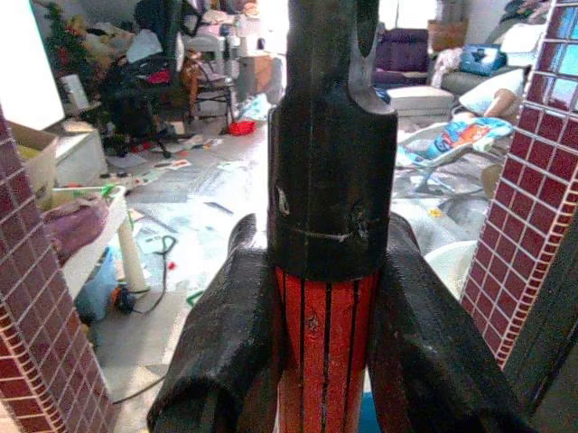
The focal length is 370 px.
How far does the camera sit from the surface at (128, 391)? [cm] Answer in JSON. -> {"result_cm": 94.3}
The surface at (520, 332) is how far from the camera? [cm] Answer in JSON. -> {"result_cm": 72.4}
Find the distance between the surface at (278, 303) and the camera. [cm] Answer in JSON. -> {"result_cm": 6.9}
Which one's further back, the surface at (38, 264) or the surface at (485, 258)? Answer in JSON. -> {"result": "surface at (485, 258)"}
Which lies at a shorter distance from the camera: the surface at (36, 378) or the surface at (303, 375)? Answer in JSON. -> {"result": "surface at (303, 375)"}
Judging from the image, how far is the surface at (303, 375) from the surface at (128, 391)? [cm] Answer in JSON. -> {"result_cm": 105.2}
